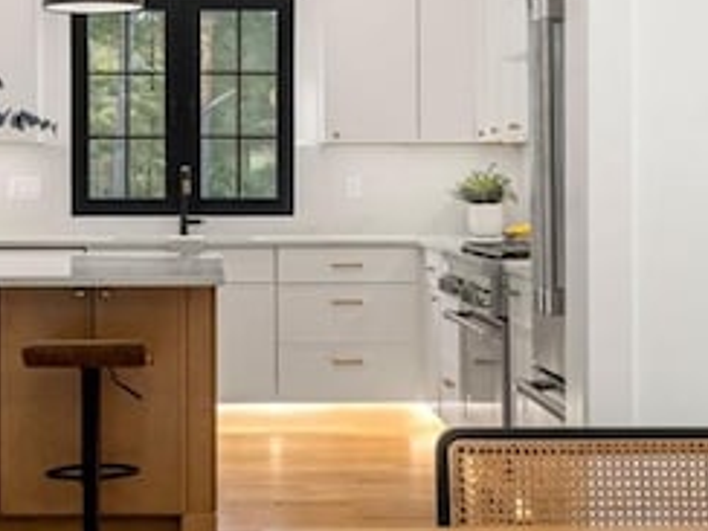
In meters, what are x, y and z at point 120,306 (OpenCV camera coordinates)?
(-0.74, 0.13, 4.78)

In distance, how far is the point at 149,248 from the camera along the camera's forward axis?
6.66 m

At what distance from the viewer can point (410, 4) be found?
298 inches

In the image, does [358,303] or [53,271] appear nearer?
[53,271]

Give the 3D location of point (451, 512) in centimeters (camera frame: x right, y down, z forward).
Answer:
(13, 33, 208)

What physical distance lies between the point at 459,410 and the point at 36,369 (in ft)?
7.42

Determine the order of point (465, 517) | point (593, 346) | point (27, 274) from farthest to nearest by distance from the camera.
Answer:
point (27, 274), point (593, 346), point (465, 517)

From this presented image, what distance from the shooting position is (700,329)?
3.04m

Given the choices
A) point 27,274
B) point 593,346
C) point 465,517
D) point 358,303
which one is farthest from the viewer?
point 358,303

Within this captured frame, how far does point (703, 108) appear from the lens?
301 centimetres

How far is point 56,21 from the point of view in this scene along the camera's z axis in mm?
7707

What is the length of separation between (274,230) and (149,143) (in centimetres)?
79

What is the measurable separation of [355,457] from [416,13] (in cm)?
238

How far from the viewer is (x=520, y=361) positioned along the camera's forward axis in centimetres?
553

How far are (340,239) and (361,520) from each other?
2.50 meters

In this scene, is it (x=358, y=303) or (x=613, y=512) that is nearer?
(x=613, y=512)

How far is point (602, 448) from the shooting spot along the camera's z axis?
214cm

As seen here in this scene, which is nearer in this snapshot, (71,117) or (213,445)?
(213,445)

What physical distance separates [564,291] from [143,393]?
6.42 feet

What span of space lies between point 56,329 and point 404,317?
3.06m

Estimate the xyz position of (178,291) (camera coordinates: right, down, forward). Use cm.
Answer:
(-56, 8, 484)

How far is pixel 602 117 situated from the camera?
2.96 meters

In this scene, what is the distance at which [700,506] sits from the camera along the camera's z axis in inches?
84.1
